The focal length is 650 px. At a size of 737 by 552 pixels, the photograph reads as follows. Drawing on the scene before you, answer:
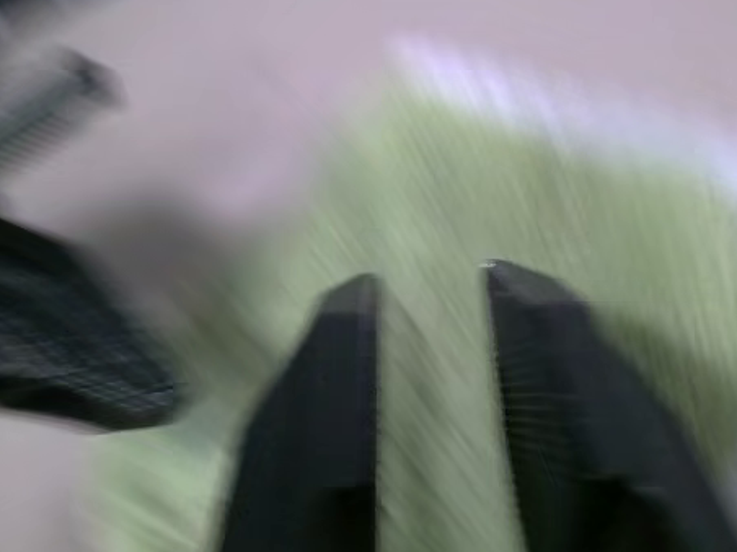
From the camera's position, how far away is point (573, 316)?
0.255ft

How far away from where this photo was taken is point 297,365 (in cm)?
7.5

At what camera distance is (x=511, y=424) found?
7.8 centimetres

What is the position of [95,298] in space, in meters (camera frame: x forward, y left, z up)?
(0.111, 0.047, -0.004)

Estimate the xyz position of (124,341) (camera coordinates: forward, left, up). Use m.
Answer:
(0.111, 0.042, -0.011)

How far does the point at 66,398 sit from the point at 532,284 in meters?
0.078

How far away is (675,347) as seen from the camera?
0.103m

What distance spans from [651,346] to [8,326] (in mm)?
106

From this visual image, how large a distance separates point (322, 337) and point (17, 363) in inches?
2.30

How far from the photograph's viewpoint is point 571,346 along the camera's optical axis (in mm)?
73

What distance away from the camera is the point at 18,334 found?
107 mm

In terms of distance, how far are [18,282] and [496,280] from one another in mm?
81

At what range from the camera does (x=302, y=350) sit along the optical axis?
0.256 feet

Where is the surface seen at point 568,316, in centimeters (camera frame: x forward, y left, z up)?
(7.8, -2.4, -0.5)

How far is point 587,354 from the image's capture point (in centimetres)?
7.2

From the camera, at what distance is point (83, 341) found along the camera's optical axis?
4.28 inches

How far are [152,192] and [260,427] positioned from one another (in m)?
0.187
